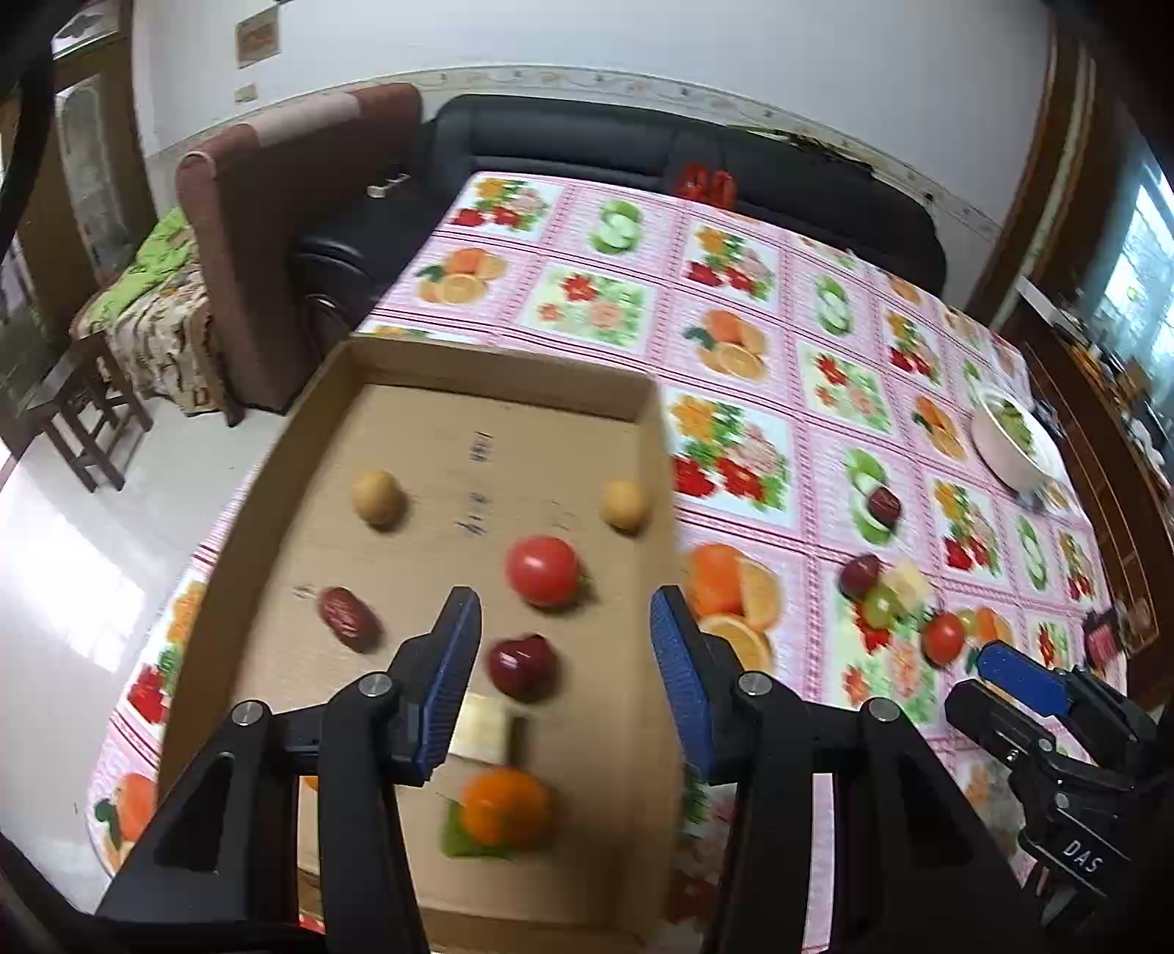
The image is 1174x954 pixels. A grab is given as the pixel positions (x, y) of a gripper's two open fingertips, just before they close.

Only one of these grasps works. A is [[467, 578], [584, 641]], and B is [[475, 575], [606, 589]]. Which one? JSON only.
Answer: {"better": "B", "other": "slips"}

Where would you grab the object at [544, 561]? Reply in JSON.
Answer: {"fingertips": [[484, 569], [599, 590]]}

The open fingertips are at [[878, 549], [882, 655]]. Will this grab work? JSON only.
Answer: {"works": true}

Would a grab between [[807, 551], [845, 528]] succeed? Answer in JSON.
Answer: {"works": false, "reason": "misses"}

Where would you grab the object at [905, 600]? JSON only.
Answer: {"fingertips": [[844, 549], [909, 628]]}

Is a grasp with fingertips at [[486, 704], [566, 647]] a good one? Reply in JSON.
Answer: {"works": false, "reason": "blocked"}

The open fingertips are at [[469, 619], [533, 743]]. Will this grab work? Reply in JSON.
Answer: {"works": false, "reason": "blocked"}

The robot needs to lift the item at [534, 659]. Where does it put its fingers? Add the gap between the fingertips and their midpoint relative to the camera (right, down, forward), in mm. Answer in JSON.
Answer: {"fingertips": [[469, 636], [570, 701]], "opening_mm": 53, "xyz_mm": [-20, 82, 185]}

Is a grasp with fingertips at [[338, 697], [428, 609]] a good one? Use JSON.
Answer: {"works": false, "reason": "slips"}

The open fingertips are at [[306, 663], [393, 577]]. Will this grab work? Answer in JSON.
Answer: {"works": true}

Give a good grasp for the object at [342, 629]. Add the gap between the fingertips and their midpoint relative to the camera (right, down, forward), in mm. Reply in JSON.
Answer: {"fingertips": [[321, 654], [377, 588]], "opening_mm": 43, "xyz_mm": [-100, 65, 188]}

